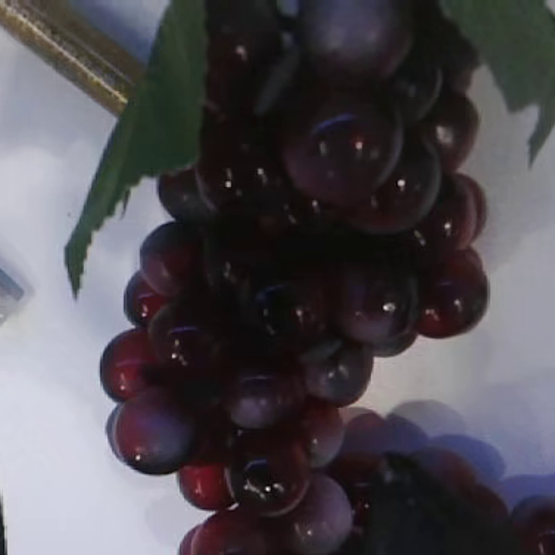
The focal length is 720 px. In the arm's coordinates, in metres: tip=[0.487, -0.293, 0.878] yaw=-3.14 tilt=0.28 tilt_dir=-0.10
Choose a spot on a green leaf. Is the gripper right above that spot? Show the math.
Green leaf: pixel (156, 133)
Spot straight below the gripper: (220, 388)
Offset right in the image ≈ -0.008 m
Offset up in the image ≈ 0.054 m
Image right, in the arm's axes = (cos(yaw), sin(yaw)) = (cos(-3.14), sin(-3.14)) = (-1.000, -0.002)
Image up, in the arm's axes = (-sin(yaw), cos(yaw)) = (0.002, -1.000)
Move = offset right × image right + offset up × image up = -0.008 × (-1.000, -0.002) + 0.054 × (0.002, -1.000) = (0.008, -0.054) m
Goal = tip + move = (0.487, -0.293) + (0.008, -0.054) = (0.495, -0.347) m
Distance to move = √(0.008² + (-0.054)²) = 0.055 m
Lined up (within 0.02 m)? 0.055 ≥ 0.02, so no
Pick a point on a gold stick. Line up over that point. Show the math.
Gold stick: pixel (52, 28)
Spot straight below the gripper: (220, 388)
Offset right in the image ≈ -0.052 m
Offset up in the image ≈ 0.068 m
Image right, in the arm's axes = (cos(yaw), sin(yaw)) = (cos(-3.14), sin(-3.14)) = (-1.000, -0.002)
Image up, in the arm's axes = (-sin(yaw), cos(yaw)) = (0.002, -1.000)
Move = offset right × image right + offset up × image up = -0.052 × (-1.000, -0.002) + 0.068 × (0.002, -1.000) = (0.052, -0.068) m
Goal = tip + move = (0.487, -0.293) + (0.052, -0.068) = (0.539, -0.361) m
Distance to move = √(0.052² + (-0.068)²) = 0.086 m
Already lined up (within 0.02 m)? 0.086 ≥ 0.02, so no
